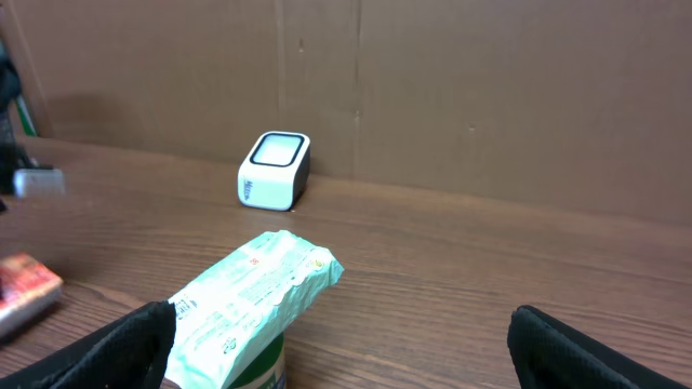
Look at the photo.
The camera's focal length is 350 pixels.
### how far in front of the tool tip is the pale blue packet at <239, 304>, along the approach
0.083 m.

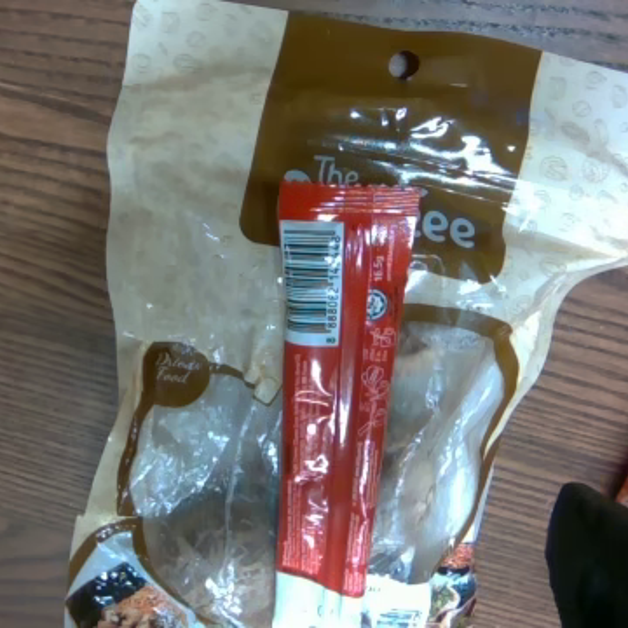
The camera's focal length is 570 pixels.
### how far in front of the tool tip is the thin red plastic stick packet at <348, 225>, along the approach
0.063 m.

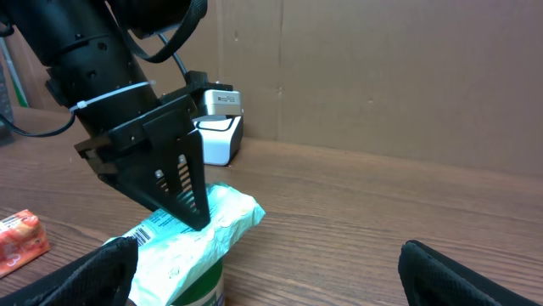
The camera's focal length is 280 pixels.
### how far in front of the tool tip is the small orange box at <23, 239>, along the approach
0.161 m.

